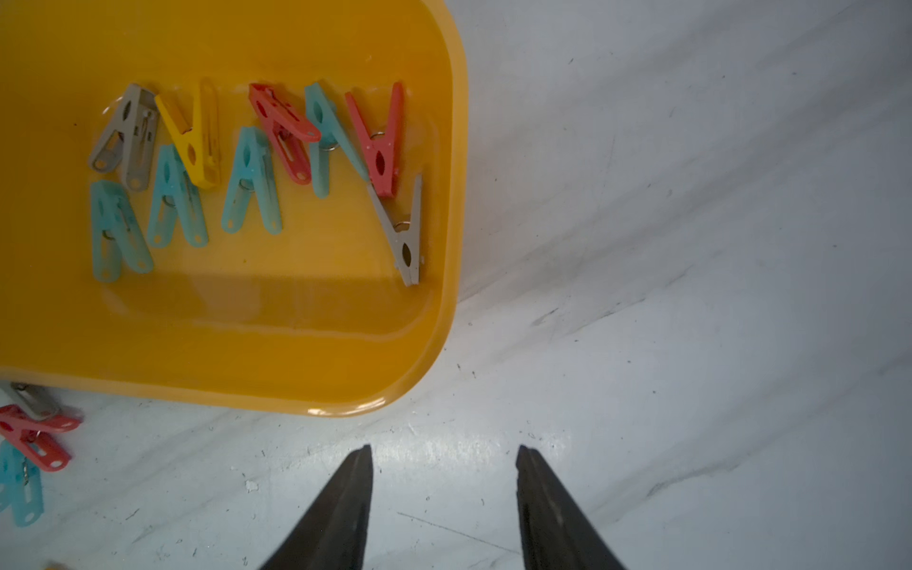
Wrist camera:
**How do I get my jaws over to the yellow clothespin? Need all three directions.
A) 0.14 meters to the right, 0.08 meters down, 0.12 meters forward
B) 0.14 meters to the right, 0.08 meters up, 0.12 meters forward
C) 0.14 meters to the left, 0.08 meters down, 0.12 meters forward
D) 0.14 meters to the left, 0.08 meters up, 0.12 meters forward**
D

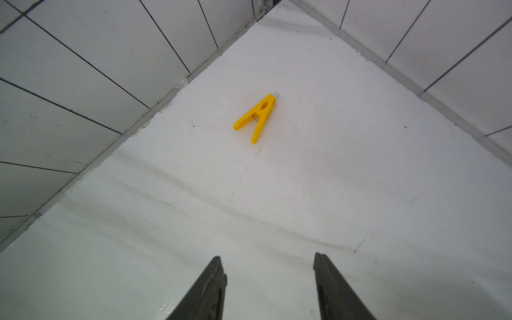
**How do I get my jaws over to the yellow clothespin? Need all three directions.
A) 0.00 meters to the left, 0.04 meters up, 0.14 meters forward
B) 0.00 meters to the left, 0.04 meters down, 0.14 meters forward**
A

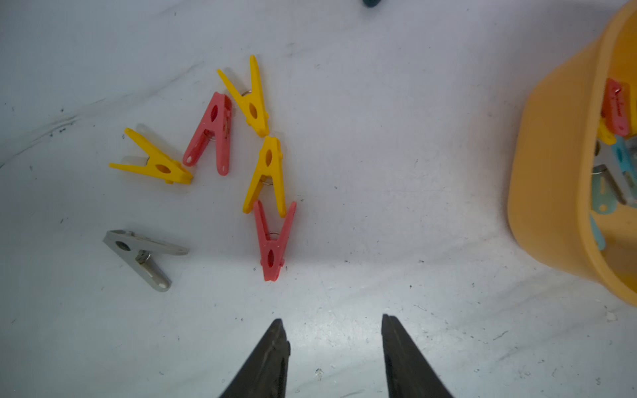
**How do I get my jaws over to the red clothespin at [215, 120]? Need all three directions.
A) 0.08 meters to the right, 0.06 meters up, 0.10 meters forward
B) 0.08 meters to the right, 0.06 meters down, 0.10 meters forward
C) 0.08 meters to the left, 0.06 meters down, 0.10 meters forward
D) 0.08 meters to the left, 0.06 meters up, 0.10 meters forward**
D

